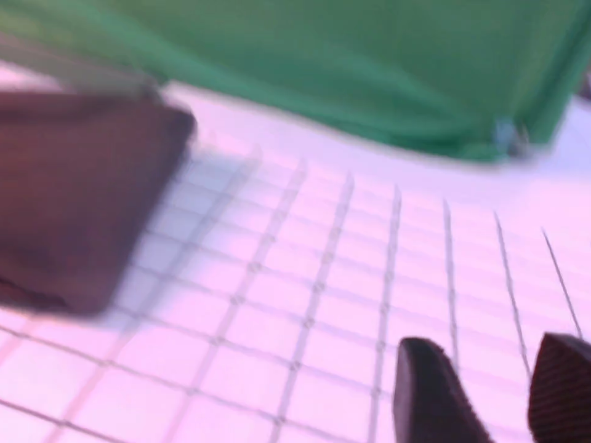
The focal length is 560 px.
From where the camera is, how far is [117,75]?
1.954ft

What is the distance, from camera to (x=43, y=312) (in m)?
0.287

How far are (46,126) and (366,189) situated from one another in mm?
253

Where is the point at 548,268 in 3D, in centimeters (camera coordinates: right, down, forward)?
(18.9, 3.5, 42.2)

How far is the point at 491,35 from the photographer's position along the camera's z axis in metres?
0.547

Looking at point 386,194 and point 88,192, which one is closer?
point 88,192

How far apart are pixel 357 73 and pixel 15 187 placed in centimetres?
37.0

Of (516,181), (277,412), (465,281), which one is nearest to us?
(277,412)

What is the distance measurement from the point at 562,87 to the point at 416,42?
0.161 m

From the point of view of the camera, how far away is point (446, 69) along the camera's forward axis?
57.2 cm

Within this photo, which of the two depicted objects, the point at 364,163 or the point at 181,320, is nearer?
the point at 181,320

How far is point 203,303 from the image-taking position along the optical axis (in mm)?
317

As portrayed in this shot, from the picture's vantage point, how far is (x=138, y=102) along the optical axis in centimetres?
43.3

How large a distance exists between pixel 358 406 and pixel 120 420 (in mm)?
112

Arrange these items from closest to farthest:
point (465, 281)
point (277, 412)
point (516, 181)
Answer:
1. point (277, 412)
2. point (465, 281)
3. point (516, 181)

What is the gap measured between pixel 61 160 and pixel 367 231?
0.714 ft

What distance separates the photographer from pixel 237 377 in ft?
0.903

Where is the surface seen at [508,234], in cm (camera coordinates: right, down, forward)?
(17.2, 1.1, 45.4)

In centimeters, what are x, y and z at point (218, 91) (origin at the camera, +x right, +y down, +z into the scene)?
(-8.4, -14.3, 61.5)

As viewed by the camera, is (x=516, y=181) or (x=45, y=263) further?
(x=516, y=181)

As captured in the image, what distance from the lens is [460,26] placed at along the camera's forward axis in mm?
547

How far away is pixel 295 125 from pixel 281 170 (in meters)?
0.110

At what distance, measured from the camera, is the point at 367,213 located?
0.441m
